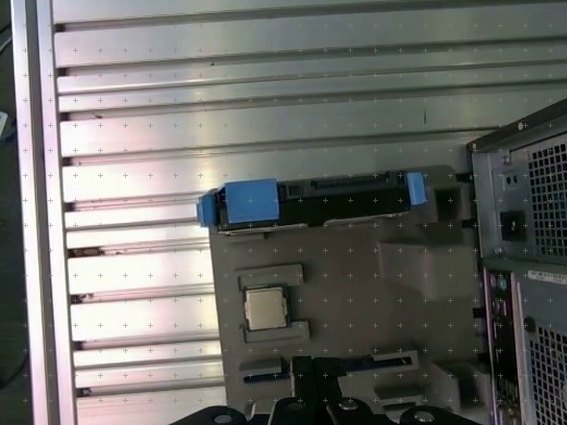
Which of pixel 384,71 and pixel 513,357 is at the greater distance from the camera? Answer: Pixel 384,71
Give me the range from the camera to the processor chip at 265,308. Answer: Approximately 0.355 m
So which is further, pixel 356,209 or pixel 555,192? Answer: Pixel 555,192
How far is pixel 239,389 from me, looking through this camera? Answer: Approximately 0.363 m
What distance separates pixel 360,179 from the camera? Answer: Approximately 0.226 m
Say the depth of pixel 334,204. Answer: Approximately 0.224 m
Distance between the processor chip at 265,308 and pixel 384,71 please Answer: Approximately 0.233 m
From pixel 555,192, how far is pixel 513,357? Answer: Approximately 0.133 m
